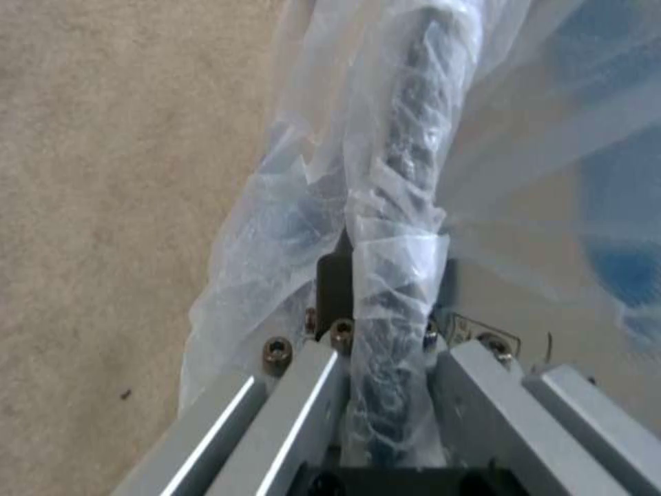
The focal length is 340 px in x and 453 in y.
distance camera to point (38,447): 350 mm
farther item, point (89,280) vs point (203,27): point (203,27)
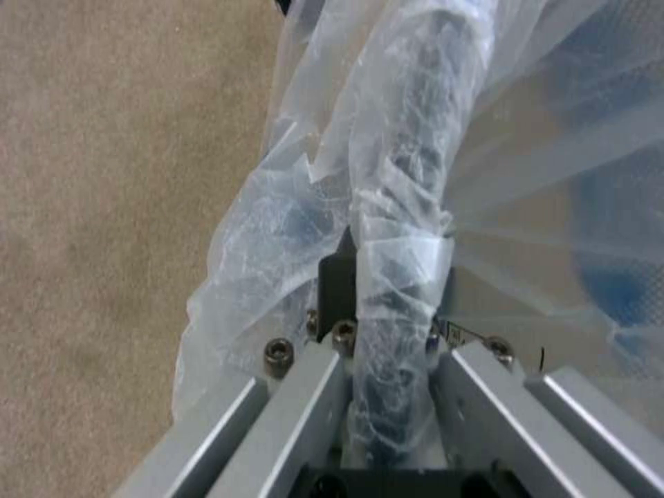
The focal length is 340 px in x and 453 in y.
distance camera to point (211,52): 474 mm
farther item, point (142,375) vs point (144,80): point (144,80)
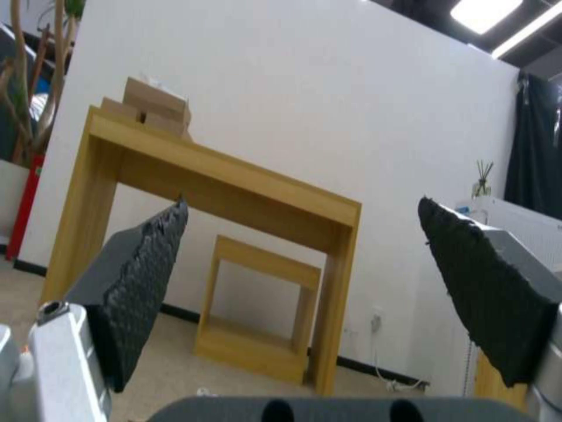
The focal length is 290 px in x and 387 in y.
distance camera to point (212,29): 1977 mm
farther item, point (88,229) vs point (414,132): point (414,132)
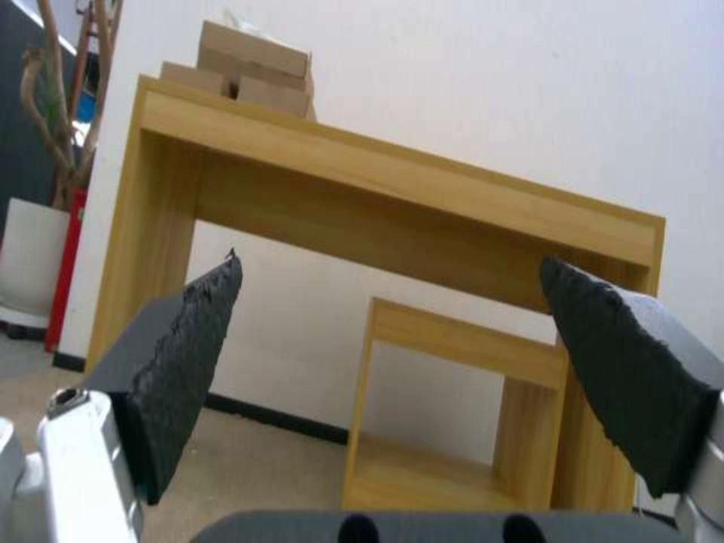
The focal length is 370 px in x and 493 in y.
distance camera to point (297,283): 1502 mm
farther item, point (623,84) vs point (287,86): point (623,84)
